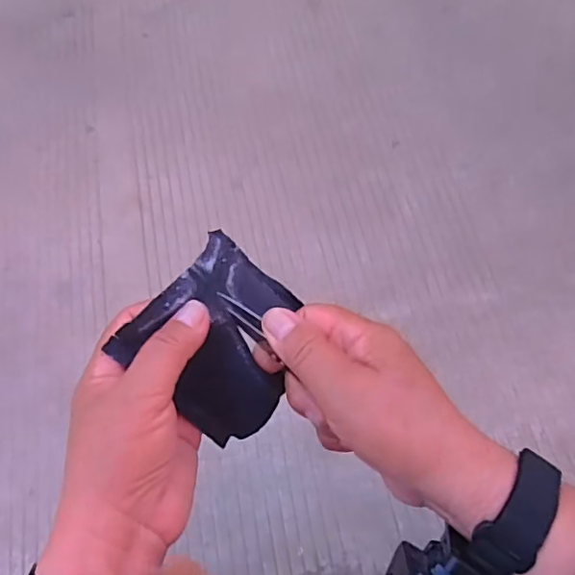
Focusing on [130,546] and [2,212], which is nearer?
[130,546]

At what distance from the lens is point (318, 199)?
3.750 feet

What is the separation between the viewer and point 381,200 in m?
1.135

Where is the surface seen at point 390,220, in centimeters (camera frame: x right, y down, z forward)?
(20.3, -13.2, 111.0)

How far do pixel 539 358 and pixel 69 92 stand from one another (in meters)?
1.098

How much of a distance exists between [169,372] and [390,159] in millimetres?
979

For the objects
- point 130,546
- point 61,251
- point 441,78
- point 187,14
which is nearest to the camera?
point 130,546

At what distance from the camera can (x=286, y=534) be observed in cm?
87.6

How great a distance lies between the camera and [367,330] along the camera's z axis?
1.000 ft

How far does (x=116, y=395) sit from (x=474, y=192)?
1002 mm

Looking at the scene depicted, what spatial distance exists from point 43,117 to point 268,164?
493mm

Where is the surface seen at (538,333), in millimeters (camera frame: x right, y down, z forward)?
(447, 81, 1003)

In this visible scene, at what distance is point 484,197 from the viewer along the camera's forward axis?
114.1 cm

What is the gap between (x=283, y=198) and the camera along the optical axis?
114.1cm

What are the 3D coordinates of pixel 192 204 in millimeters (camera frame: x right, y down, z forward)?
(-192, -169, 1146)

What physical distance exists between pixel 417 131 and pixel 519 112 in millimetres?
245

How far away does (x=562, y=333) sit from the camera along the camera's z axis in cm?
100.9

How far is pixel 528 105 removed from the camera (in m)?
1.261

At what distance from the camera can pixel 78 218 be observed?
3.726 ft

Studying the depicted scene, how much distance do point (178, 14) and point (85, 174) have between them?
0.511 m

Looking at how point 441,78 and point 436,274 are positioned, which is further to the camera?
point 441,78

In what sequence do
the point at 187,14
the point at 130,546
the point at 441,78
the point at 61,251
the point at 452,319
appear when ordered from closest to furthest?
the point at 130,546, the point at 452,319, the point at 61,251, the point at 441,78, the point at 187,14
